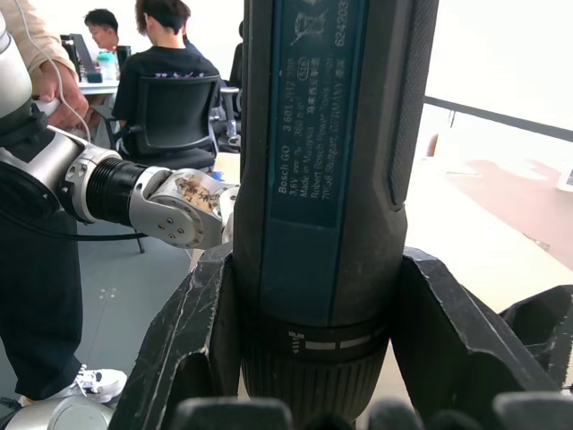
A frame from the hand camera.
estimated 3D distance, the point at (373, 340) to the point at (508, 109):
117.5 cm.
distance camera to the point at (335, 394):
8.0 cm.
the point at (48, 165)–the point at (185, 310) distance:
28.1 cm.
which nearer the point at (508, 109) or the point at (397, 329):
The point at (397, 329).
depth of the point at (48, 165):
27.7 cm.
